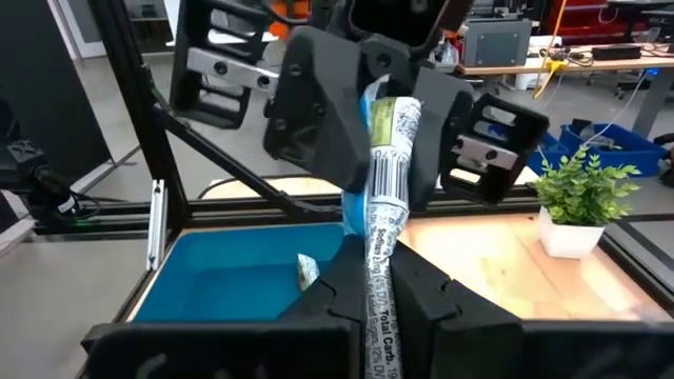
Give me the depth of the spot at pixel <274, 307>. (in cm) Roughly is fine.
47 centimetres or so.
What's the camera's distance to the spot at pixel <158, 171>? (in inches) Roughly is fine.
Approximately 23 inches.
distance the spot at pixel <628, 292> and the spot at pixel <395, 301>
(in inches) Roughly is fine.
22 inches or so.
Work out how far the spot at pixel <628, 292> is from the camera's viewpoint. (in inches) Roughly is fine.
It's 18 inches away.
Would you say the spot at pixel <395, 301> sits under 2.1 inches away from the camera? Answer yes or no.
no
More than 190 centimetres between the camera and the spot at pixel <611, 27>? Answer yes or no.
yes
